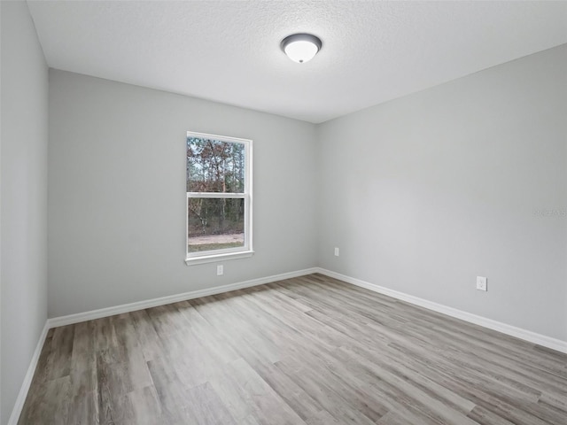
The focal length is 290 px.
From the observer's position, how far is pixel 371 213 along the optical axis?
12.9ft

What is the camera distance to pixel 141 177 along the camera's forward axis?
321 cm

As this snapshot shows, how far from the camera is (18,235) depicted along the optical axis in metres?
1.69

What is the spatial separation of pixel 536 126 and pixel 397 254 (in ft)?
6.11

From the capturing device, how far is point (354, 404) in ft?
5.68

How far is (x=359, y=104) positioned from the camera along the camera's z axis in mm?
3789

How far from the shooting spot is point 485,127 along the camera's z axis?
9.20 ft

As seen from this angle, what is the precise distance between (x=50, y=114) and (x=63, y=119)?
0.35 ft

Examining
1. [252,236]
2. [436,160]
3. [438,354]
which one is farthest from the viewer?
[252,236]

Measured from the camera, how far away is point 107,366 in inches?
83.9

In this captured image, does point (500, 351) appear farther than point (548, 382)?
Yes

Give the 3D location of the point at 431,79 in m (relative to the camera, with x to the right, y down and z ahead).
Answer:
(1.56, -1.41, 3.02)

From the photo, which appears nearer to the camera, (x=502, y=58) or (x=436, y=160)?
(x=502, y=58)

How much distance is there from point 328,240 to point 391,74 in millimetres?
2554

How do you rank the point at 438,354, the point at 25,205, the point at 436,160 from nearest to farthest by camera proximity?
the point at 25,205 < the point at 438,354 < the point at 436,160

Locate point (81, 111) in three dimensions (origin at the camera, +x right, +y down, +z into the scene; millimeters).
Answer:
(-2023, -1014, 2859)

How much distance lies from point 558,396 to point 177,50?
373 cm

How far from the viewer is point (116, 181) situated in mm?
3061

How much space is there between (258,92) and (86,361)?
309 centimetres

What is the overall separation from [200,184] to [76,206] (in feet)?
4.40

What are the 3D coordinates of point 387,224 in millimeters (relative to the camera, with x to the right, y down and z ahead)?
(1356, 156, 3727)

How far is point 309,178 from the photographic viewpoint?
474 cm

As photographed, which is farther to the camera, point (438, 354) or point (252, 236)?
point (252, 236)
